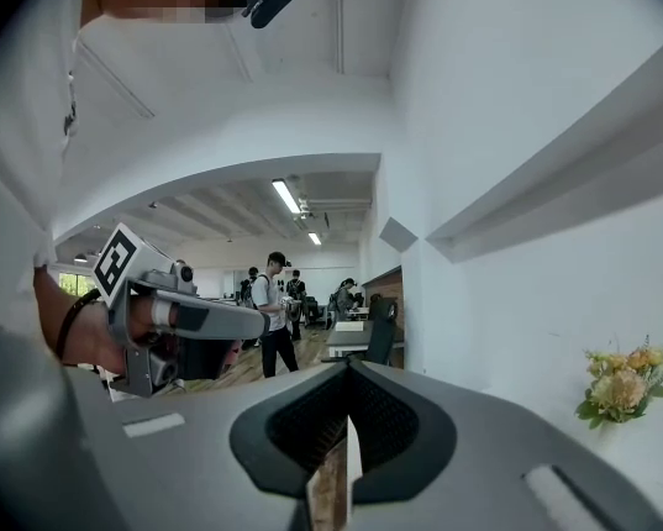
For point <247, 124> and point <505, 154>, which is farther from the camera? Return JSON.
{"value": "point <247, 124>"}
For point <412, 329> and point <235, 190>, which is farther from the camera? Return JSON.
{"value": "point <235, 190>"}
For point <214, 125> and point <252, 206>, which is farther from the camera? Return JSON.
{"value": "point <252, 206>"}
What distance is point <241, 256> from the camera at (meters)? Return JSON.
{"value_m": 5.45}
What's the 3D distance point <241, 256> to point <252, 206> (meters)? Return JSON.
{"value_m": 1.60}
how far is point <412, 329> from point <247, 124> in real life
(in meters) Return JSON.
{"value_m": 2.05}
